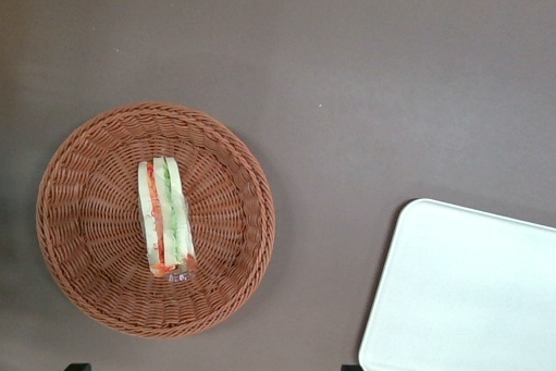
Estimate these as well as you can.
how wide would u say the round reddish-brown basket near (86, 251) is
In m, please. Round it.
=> 0.29 meters or so.
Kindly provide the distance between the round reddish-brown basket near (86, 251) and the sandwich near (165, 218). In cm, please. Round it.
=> 16 centimeters
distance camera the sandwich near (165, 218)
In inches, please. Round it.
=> Maybe 19 inches.
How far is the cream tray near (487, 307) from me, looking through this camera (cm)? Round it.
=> 60 centimeters or so.
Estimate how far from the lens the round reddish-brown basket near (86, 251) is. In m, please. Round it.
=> I'd estimate 0.56 meters.
